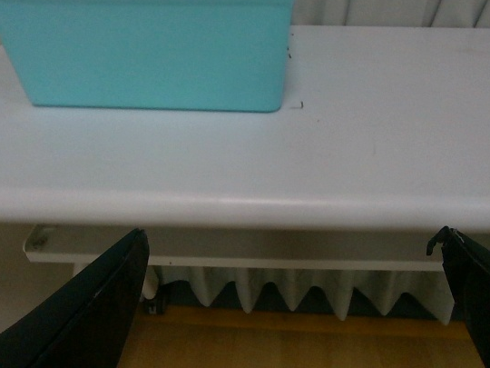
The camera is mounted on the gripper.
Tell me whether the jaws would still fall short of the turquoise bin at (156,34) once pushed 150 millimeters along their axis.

Yes.

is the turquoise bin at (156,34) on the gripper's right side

No.

